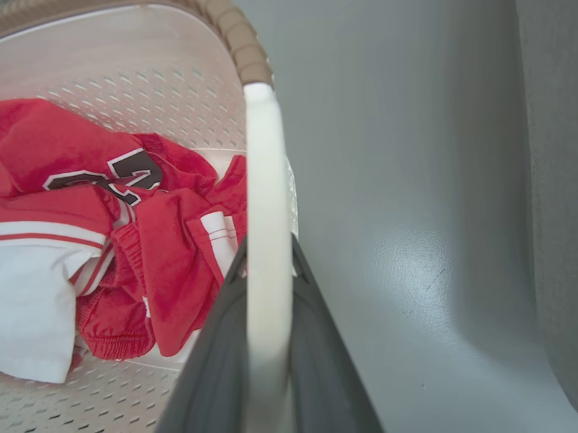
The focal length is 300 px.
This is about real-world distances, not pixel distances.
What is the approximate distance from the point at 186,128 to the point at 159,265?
9.5 cm

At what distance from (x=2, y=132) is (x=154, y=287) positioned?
5.26 inches

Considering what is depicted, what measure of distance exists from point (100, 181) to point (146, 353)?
0.130m

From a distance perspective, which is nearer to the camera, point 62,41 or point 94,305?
point 62,41

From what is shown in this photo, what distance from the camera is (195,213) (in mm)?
185

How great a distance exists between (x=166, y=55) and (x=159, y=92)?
1.25 inches

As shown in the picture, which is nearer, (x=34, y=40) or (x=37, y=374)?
(x=34, y=40)

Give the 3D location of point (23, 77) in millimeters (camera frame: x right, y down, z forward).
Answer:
(-149, -79, 145)

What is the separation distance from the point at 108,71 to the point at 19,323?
0.165m

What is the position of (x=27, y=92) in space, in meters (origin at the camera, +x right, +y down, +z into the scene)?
(-0.157, -0.075, 0.156)

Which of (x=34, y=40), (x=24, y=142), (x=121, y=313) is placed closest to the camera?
(x=34, y=40)

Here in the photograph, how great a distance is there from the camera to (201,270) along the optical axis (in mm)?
188

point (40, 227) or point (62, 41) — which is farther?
point (40, 227)

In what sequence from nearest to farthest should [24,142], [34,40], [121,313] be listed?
[34,40]
[24,142]
[121,313]

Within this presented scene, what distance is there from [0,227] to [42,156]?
0.050 metres

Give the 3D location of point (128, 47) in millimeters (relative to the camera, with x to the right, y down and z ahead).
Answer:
(-77, -82, 133)

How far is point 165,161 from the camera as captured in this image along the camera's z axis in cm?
20.3

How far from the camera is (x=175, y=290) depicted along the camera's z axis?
0.588 ft

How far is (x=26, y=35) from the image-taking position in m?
0.120

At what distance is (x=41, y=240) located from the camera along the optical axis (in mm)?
161

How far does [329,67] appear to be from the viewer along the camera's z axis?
0.790 ft

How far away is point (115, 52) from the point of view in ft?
0.445

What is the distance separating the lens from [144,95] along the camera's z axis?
167 mm
